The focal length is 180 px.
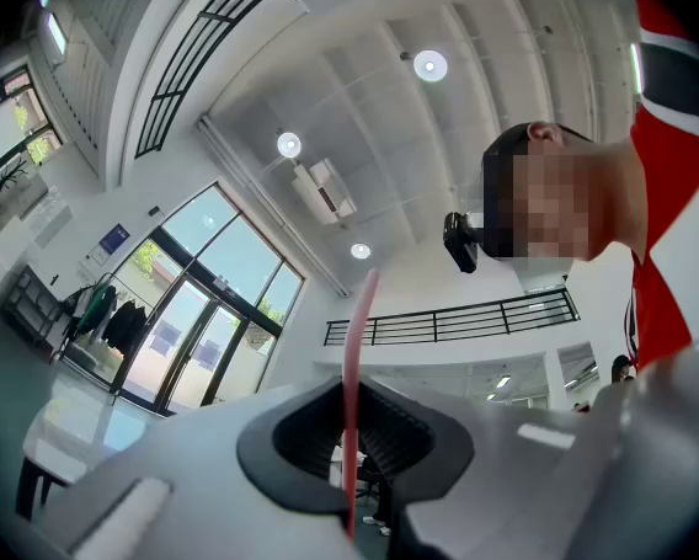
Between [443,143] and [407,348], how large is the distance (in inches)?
191.28

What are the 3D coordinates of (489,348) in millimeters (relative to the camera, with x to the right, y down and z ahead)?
(2709, 1317, 2962)

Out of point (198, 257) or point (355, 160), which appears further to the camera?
point (355, 160)

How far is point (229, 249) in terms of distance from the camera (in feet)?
11.928

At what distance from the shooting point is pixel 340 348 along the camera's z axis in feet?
15.509

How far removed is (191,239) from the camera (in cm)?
289.7

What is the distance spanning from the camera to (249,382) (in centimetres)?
338.2

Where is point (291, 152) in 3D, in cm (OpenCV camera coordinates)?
(-115.5, -255.3, 321.4)

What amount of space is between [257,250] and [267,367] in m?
2.808

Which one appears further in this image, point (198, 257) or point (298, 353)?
point (298, 353)

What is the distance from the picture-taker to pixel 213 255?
129.09 inches

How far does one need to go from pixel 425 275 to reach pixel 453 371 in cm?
268.7

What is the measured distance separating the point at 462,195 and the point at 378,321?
4155mm

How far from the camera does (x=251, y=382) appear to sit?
11.251ft

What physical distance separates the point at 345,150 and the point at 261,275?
11.948 ft

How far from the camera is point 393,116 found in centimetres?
331.0

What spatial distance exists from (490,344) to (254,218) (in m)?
5.813

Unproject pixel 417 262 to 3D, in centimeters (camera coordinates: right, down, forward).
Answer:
(206.7, -53.3, 543.4)

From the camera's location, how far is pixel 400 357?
3.783 m

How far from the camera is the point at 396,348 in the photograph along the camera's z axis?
155.85 inches
